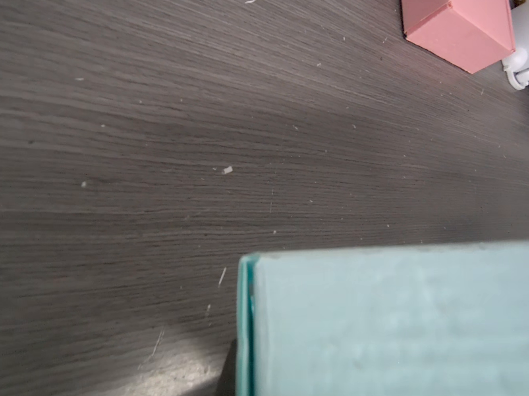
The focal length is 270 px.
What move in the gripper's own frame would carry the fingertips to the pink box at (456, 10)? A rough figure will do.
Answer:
right 19 centimetres, up 13 centimetres, forward 23 centimetres
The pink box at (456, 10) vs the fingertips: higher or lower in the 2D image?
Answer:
higher
